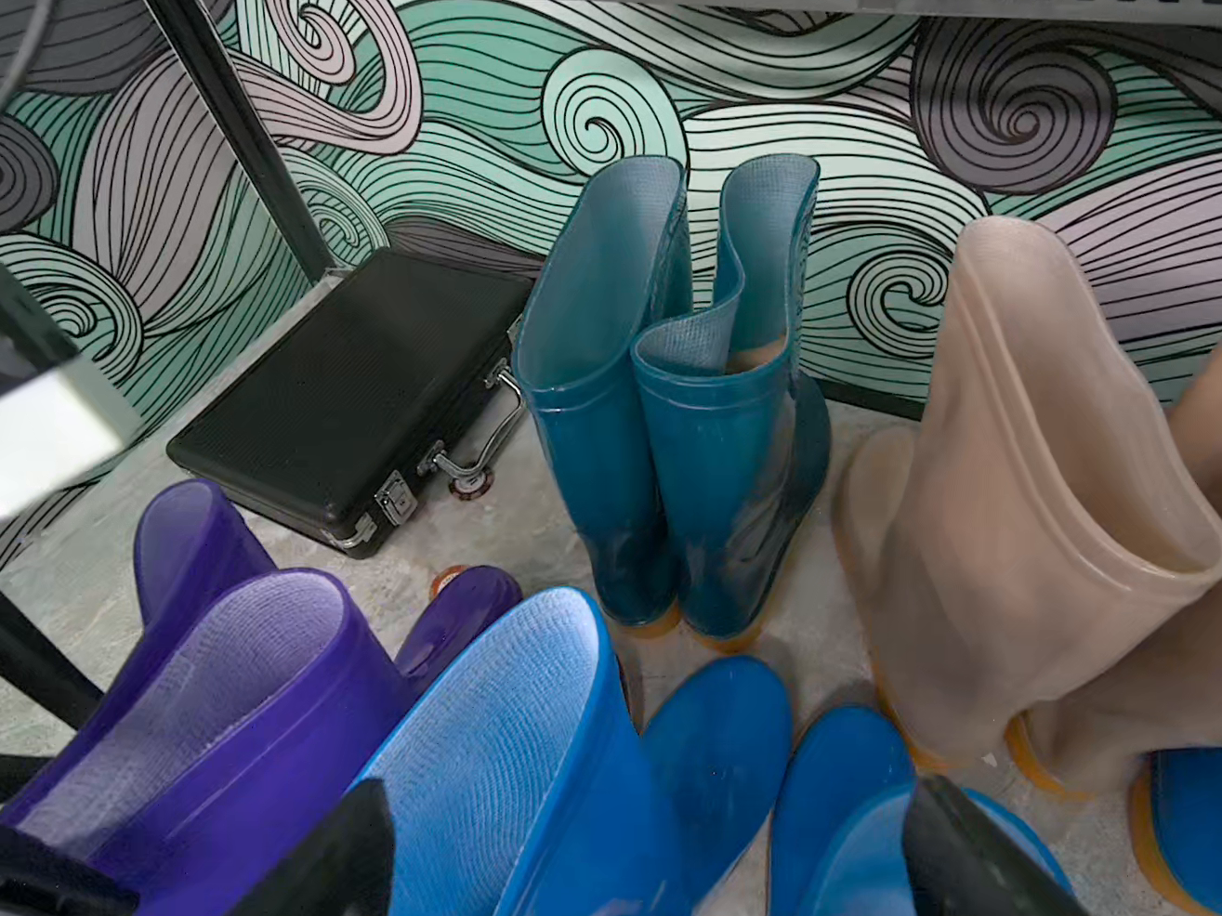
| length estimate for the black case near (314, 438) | 11.5 in |
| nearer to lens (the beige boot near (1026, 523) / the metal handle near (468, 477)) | the beige boot |
